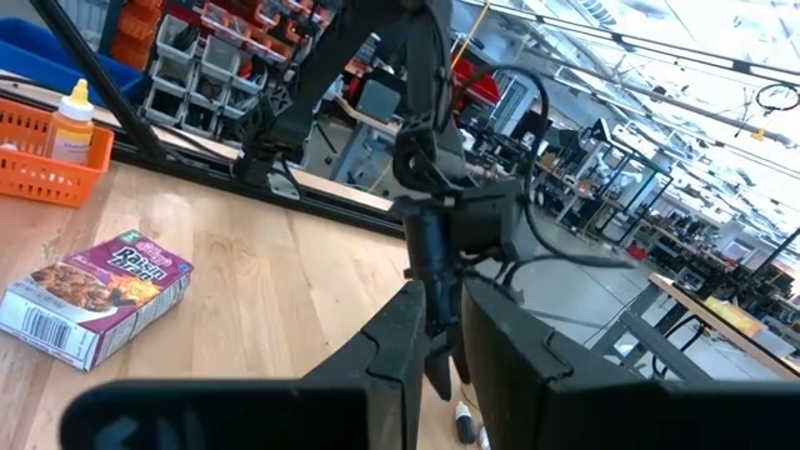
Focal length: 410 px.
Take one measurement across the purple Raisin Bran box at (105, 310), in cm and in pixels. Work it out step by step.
Real size ≈ 8.3 cm
Edges: (66, 258), (129, 340)
Apparent size = √((129 - 66)² + (340 - 258)²) = 103 px
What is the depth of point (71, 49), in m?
0.470
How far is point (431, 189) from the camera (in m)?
0.392
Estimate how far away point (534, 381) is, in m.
0.060
